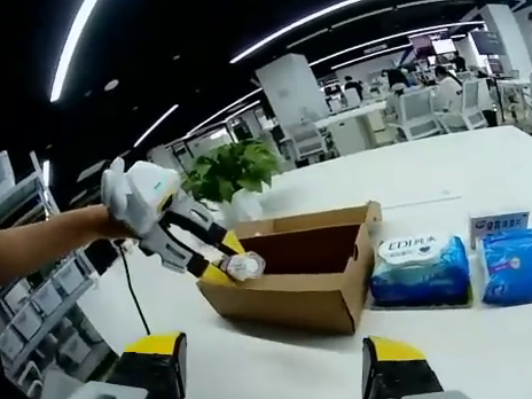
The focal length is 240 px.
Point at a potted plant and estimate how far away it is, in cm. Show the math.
Location: (229, 175)
Opposite edges: (216, 203), (262, 144)
Apparent size = √((262 - 216)² + (203 - 144)²) = 75 px
True size ≈ 26.3 cm
Depth = focal length × true size / apparent size = 240 × 26.3 / 75 = 84.2 cm
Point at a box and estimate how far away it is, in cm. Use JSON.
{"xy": [318, 253], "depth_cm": 44.7}
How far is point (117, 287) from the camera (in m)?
0.944
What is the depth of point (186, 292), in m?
0.622
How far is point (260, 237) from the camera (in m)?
0.508
